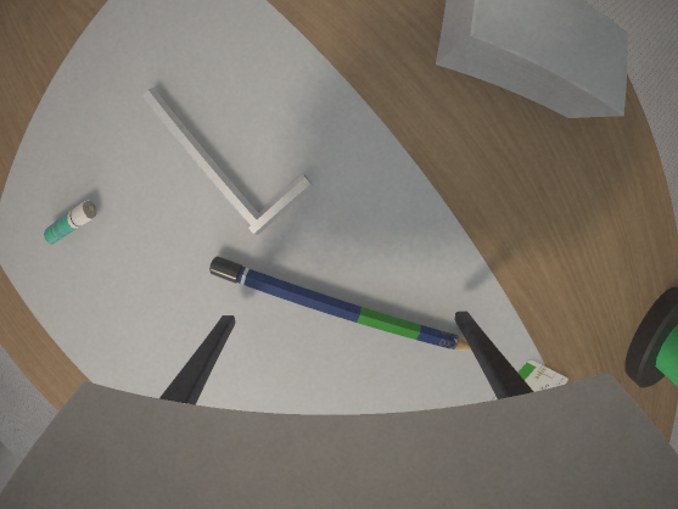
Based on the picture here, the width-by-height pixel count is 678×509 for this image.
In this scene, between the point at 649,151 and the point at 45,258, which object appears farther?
the point at 45,258

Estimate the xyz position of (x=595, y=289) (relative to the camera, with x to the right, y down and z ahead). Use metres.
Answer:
(0.157, 0.022, 0.145)

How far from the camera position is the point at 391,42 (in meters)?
0.107

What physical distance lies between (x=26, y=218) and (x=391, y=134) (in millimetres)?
227

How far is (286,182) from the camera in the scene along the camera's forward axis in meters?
0.127

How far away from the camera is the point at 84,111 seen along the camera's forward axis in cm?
11.2

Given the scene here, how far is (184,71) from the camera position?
11.0 cm

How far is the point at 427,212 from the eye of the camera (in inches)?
5.14

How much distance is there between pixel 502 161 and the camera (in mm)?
123

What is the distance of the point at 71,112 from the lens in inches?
4.38

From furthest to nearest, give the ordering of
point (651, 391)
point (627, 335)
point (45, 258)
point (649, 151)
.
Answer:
point (651, 391), point (627, 335), point (45, 258), point (649, 151)

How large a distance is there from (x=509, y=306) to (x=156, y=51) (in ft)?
0.709

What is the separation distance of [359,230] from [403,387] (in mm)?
94

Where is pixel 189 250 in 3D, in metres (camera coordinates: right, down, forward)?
(-0.071, -0.002, 0.136)

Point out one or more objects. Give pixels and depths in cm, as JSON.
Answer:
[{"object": "pencil", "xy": [332, 305], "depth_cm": 13.6}, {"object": "battery", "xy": [71, 222], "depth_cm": 12.0}, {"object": "block", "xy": [533, 39], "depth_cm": 7.1}, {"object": "hex key", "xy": [219, 175], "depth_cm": 12.0}]

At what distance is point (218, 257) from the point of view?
13.2 centimetres

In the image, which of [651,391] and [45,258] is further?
[651,391]

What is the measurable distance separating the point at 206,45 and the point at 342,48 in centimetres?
6.0
